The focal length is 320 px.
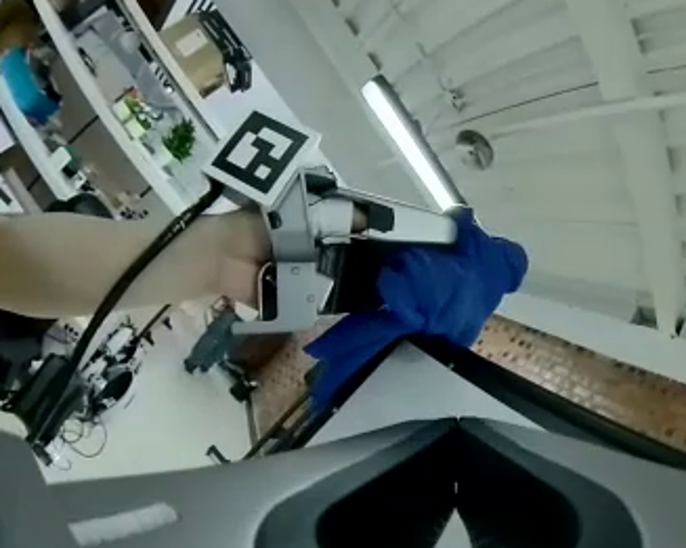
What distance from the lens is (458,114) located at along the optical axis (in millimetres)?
1586

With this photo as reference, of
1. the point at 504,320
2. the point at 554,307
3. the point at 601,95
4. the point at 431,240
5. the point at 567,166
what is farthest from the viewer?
the point at 504,320

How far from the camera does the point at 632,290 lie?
1.33 meters

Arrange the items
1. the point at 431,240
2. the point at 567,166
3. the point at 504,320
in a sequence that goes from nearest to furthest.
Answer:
the point at 431,240
the point at 567,166
the point at 504,320

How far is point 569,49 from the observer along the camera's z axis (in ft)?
2.67

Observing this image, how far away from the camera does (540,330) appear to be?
5.688 ft

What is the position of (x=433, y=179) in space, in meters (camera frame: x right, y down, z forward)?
(0.425, -0.472, 1.497)

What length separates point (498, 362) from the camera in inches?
71.94

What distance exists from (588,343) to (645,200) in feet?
3.16

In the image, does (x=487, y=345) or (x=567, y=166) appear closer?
(x=567, y=166)

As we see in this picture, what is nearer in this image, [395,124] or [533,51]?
[533,51]

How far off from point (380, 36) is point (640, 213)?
1.66 metres

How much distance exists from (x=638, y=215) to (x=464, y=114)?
1063mm

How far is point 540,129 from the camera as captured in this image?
46.71 inches

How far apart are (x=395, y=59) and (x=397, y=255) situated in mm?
1902

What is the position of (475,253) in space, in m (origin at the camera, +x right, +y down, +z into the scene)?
(0.098, -0.016, 0.226)

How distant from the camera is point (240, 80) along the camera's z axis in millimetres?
2022

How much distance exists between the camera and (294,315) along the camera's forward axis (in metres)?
0.24

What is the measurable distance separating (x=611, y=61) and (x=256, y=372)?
4.72 metres

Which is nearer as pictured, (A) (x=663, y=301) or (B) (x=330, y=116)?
(A) (x=663, y=301)

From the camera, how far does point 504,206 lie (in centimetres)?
182.6

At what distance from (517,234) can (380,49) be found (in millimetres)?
1480

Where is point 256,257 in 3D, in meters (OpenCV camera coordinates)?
(-0.062, -0.012, 0.239)
